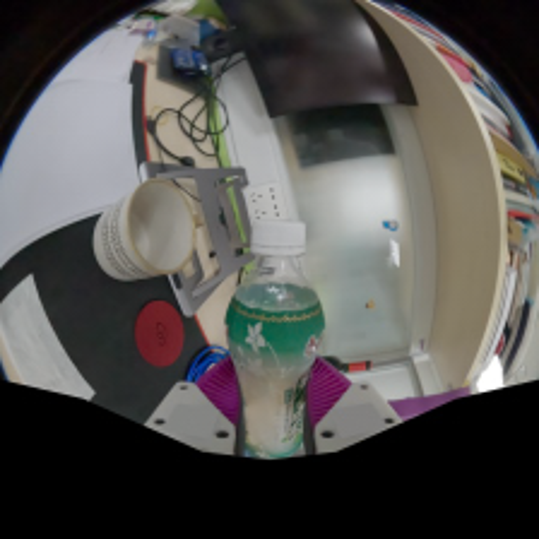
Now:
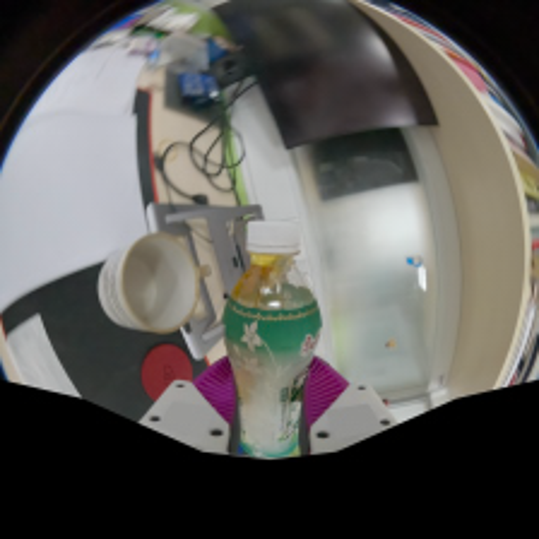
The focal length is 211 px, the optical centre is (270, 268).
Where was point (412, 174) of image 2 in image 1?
[389, 147]
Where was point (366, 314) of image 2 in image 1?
[345, 274]
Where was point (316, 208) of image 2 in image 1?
[296, 173]
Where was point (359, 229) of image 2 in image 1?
[338, 194]
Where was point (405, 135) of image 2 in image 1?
[383, 110]
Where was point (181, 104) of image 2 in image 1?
[172, 76]
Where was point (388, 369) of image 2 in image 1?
[368, 330]
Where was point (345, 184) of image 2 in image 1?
[325, 152]
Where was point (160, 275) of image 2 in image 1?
[153, 227]
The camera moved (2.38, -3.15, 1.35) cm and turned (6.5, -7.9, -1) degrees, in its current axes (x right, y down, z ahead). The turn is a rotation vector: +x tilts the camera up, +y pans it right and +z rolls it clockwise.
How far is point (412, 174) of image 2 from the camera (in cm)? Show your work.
Same point in image 1: (389, 147)
Lens distortion: too large to triangulate
Estimated depth ≈ 31.9 cm
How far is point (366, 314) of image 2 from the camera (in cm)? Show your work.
Same point in image 1: (345, 274)
Lens distortion: too large to triangulate
Estimated depth ≈ 42.4 cm
